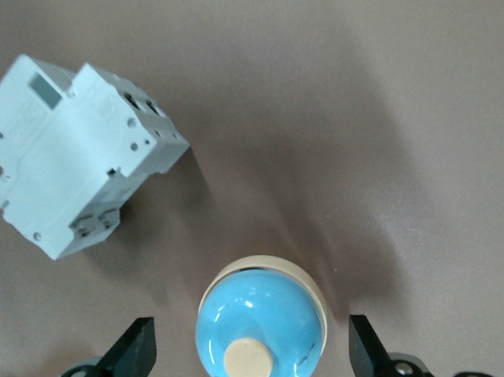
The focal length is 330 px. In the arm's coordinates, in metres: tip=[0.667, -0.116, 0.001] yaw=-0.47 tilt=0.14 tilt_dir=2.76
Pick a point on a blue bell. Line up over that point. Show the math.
Blue bell: pixel (259, 332)
Where the gripper would land: (251, 321)
Offset right in the picture ≈ 0.009 m
Offset up in the picture ≈ 0.011 m, after correcting for the viewing angle (in raw pixels, the point is below the landing spot)
Picture right, in the arm's axes = (cos(yaw), sin(yaw)) = (cos(-0.47), sin(-0.47)) = (0.892, -0.453)
Picture up, in the arm's axes = (-sin(yaw), cos(yaw)) = (0.453, 0.892)
Move = offset right × picture right + offset up × picture up = 0.009 × (0.892, -0.453) + 0.011 × (0.453, 0.892) = (0.013, 0.006) m
Target = tip + move = (0.667, -0.116) + (0.013, 0.006) = (0.680, -0.110) m
Distance to move = √(0.013² + 0.006²) = 0.014 m
Lined up already (within 0.02 m)? 0.014 < 0.02, so yes
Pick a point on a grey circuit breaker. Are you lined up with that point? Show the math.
Grey circuit breaker: pixel (77, 158)
Where the gripper would land: (251, 321)
Offset right in the picture ≈ -0.066 m
Offset up in the picture ≈ 0.082 m
Picture right, in the arm's axes = (cos(yaw), sin(yaw)) = (cos(-0.47), sin(-0.47)) = (0.892, -0.453)
Picture up, in the arm's axes = (-sin(yaw), cos(yaw)) = (0.453, 0.892)
Move = offset right × picture right + offset up × picture up = -0.066 × (0.892, -0.453) + 0.082 × (0.453, 0.892) = (-0.022, 0.103) m
Target = tip + move = (0.667, -0.116) + (-0.022, 0.103) = (0.645, -0.013) m
Distance to move = √((-0.022)² + 0.103²) = 0.105 m
Lined up (within 0.02 m)? 0.105 ≥ 0.02, so no
